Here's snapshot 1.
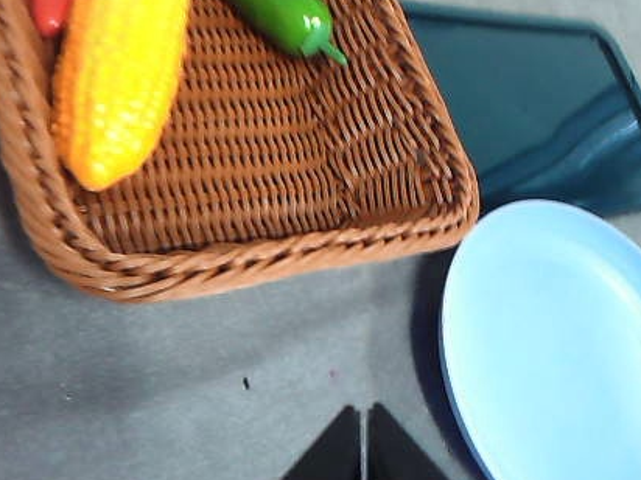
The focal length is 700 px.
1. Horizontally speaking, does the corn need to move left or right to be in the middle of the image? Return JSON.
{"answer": "right"}
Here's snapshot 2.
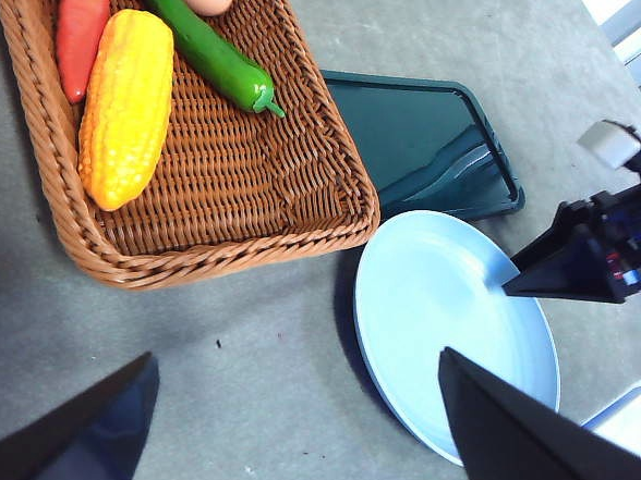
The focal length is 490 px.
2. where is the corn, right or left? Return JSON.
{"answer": "left"}
